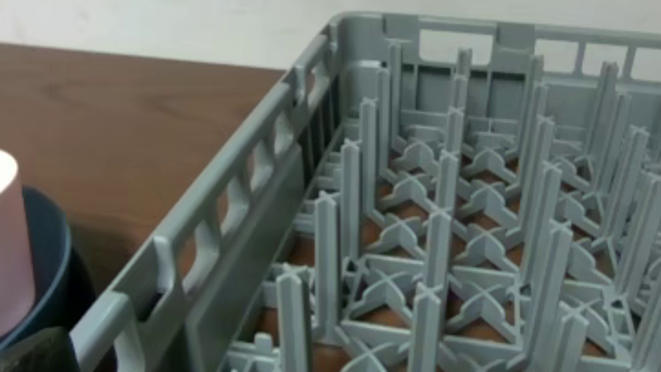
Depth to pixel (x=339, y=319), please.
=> 32.4 centimeters
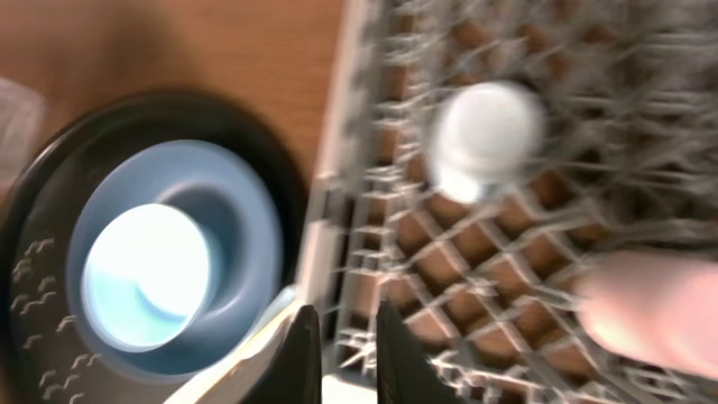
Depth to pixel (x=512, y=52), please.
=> 31.7 centimeters
